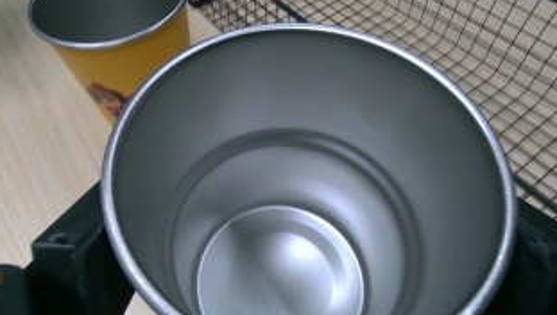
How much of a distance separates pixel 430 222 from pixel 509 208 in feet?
0.07

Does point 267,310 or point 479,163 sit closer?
point 479,163

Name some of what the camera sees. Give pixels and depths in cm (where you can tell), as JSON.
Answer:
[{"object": "yellow cup", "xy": [110, 27], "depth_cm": 25.2}, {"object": "black wire basket", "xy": [448, 45]}, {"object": "steel cup", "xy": [305, 206], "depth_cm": 12.6}]

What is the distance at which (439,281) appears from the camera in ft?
0.27

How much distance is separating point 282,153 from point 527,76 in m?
0.30

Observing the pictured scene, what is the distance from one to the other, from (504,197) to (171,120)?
68mm

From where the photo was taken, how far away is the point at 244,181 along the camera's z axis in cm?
11.8

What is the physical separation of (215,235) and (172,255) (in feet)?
0.09

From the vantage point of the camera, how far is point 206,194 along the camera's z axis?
110mm

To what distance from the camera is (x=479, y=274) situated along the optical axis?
2.74 inches

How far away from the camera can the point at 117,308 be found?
0.247ft

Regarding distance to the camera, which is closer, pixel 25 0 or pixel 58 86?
pixel 58 86

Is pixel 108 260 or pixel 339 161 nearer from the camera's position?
pixel 108 260

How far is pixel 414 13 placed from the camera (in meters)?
0.37

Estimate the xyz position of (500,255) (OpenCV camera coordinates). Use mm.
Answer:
(37, 16, 67)

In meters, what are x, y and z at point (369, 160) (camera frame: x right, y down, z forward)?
(0.024, 0.001, 0.105)

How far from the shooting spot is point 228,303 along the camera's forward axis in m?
0.11

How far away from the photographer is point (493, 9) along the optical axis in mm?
375
